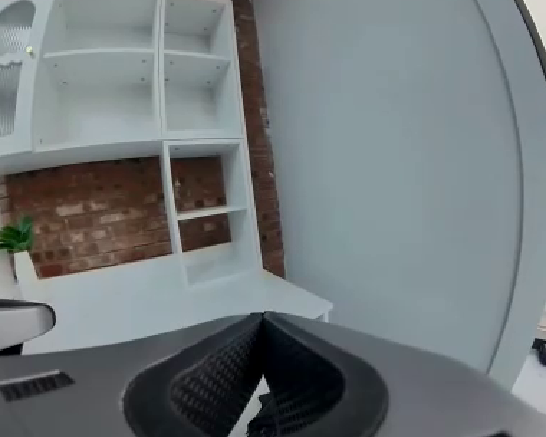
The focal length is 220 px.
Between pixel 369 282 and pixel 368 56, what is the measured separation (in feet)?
2.777

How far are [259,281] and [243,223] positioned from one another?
24.6 centimetres

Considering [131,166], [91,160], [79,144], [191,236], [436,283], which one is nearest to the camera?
[79,144]

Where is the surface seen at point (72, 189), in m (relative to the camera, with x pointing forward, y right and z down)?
(0.715, -0.851, -0.116)

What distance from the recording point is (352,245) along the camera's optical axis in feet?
2.824

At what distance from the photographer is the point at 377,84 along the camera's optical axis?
632 millimetres

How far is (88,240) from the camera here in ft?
2.517

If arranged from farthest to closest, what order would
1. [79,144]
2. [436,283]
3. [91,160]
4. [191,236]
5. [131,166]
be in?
[191,236], [131,166], [91,160], [436,283], [79,144]

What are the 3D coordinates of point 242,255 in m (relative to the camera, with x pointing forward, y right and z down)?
(0.950, -0.136, 0.163)

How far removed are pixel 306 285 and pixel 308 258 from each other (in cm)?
16.6

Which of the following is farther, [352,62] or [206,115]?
[206,115]

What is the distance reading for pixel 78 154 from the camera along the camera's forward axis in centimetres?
56.9

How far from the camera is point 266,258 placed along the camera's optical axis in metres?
1.239

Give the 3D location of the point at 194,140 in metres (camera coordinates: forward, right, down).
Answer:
(0.691, -0.268, -0.268)

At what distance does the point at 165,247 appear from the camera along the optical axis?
95.2 cm

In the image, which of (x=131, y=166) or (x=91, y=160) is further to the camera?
(x=131, y=166)

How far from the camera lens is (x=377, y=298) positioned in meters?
0.795

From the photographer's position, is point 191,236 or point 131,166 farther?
point 191,236

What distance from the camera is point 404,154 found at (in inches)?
24.49

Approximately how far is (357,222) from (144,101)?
103.2cm

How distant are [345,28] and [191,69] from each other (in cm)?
64.2

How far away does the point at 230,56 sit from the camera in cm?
74.4

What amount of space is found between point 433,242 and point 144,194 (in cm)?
112.9
